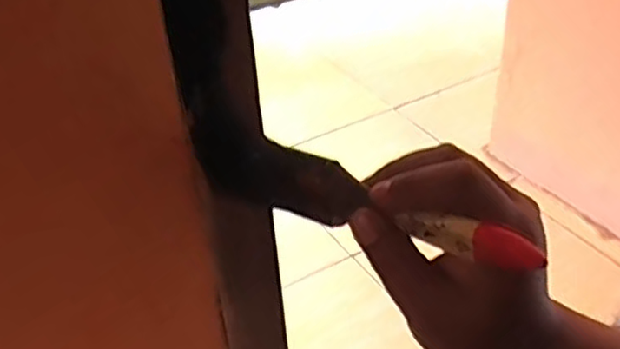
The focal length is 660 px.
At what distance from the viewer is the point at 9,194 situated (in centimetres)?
28.6

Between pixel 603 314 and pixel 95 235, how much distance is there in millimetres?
1051

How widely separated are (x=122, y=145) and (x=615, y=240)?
1.160m

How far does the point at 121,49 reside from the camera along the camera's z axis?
28.6cm

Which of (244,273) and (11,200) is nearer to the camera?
(11,200)

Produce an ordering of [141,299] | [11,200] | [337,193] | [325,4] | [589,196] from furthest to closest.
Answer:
[325,4] → [589,196] → [141,299] → [337,193] → [11,200]

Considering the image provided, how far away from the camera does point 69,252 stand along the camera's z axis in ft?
1.052

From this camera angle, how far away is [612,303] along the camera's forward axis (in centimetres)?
115.6

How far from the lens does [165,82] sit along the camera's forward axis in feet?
0.998

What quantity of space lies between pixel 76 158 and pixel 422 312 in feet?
0.572

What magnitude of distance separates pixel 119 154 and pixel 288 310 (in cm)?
69.8

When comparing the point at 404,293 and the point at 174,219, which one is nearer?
the point at 404,293

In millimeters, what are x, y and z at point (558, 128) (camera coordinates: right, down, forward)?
(479, -89, 1258)

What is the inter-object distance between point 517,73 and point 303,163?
106.8cm

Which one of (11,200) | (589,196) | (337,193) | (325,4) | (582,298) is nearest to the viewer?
(11,200)

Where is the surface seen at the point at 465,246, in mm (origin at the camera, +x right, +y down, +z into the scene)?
(68, 31, 288)

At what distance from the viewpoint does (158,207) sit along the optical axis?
1.110 ft

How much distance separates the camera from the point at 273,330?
17.28 inches

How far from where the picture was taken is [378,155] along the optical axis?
1614 mm

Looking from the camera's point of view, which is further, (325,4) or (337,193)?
(325,4)

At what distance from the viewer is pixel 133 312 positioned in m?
0.362

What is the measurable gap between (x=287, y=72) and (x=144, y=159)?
1594 millimetres

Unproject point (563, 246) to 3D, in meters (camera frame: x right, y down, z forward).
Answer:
(0.484, 0.139, 1.251)
